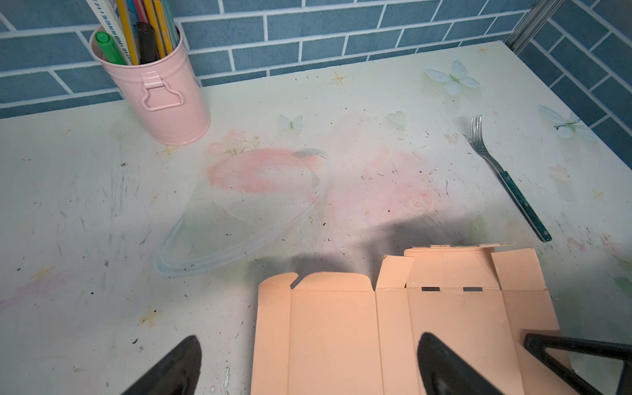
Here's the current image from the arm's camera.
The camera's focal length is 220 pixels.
The TCP must translate sideways to align with the green pen at pixel (104, 40), by 196mm left.
Of the two candidates, the box at pixel (339, 333) and the pink pencil cup at pixel (159, 87), the one nearest the TCP is the box.
Aligning the fingers with the green pen at pixel (104, 40), as seen in the wrist camera, takes a vertical move of 135mm up.
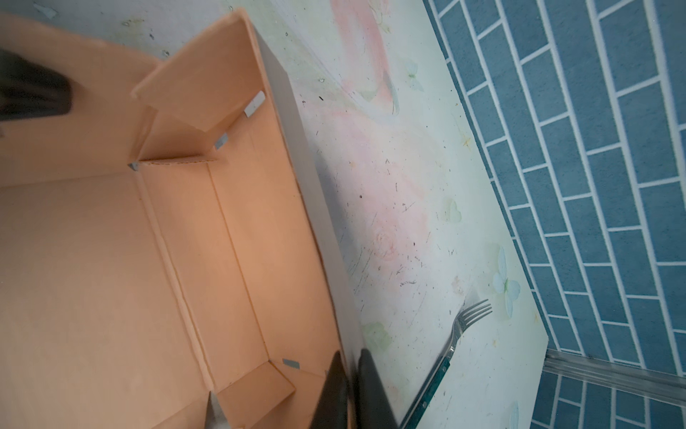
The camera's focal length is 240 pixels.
The TCP must translate sideways to align with the box at pixel (174, 291), by 105mm left.
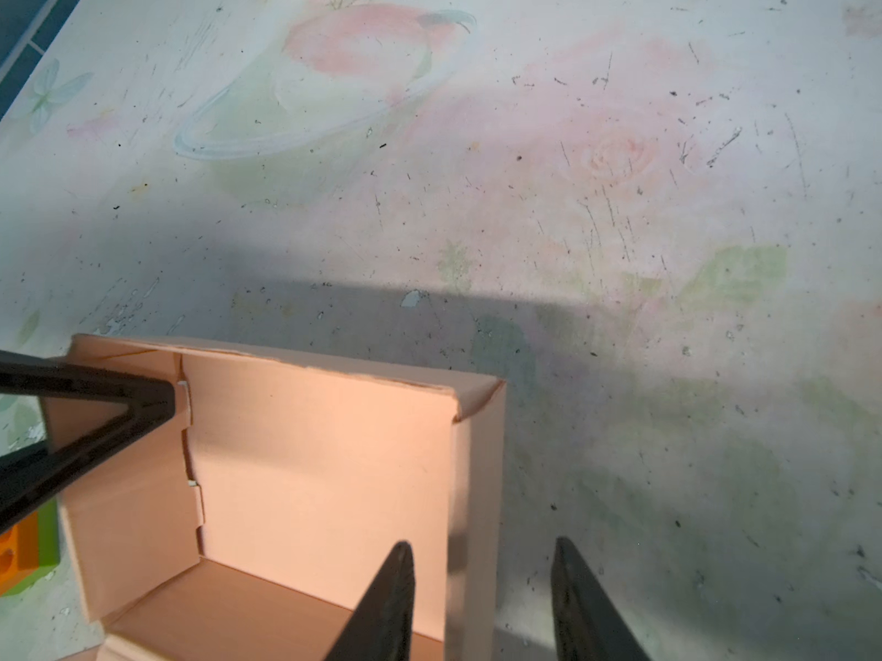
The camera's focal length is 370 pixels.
The TCP must translate sideways to align with the paper box at pixel (234, 529), by 110mm left.
